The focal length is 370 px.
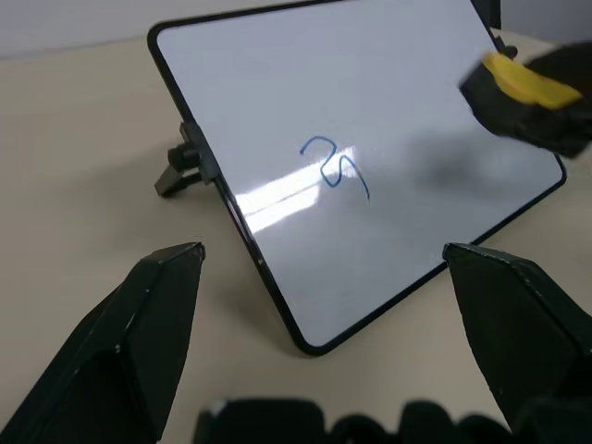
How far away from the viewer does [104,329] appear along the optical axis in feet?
0.200

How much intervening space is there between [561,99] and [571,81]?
0.63 inches

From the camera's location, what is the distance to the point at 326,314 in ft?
0.669

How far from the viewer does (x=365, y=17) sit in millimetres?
261

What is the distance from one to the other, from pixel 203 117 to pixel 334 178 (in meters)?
0.084

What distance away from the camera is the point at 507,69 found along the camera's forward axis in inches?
6.81

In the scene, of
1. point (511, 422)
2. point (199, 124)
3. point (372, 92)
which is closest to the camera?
point (511, 422)

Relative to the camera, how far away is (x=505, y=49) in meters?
0.312

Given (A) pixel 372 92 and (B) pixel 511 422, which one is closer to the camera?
(B) pixel 511 422

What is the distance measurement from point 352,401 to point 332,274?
6.7cm

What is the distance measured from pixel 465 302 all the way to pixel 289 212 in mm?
128

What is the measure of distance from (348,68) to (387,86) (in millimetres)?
31

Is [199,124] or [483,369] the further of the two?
[199,124]

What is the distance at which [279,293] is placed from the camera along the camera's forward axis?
0.647 ft

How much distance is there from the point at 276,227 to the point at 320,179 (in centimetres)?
4.1

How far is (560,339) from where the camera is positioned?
0.062 meters

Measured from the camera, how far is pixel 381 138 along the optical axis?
24.4 cm

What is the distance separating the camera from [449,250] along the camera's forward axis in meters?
0.105

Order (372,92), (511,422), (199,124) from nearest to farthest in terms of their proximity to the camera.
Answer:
(511,422), (199,124), (372,92)

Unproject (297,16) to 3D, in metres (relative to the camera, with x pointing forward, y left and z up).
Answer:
(0.238, -0.001, 0.136)

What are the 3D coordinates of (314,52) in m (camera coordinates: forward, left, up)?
(0.237, -0.012, 0.112)

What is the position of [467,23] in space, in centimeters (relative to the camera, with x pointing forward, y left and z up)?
(30.5, -14.5, 17.0)

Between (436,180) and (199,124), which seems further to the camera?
(436,180)
